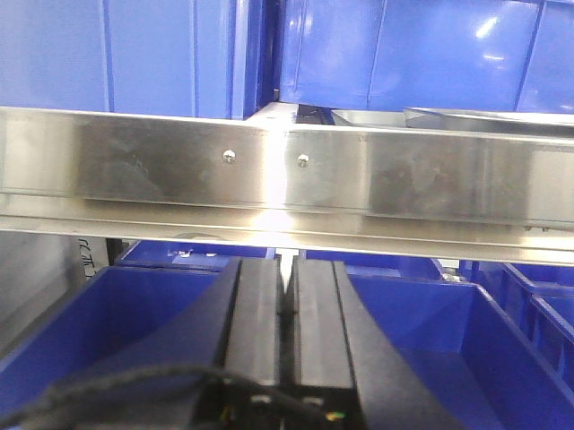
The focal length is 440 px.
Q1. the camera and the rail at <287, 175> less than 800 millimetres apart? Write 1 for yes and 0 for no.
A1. 1

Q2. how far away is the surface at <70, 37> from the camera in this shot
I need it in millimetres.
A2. The depth is 361 millimetres.

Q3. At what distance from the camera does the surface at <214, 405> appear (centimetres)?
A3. Maybe 6.9 centimetres.

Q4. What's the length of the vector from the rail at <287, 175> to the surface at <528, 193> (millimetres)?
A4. Around 176 millimetres, point to point.

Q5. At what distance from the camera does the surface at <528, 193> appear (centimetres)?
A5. I'd estimate 32.5 centimetres.

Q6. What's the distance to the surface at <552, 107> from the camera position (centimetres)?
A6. Its depth is about 56.8 centimetres.

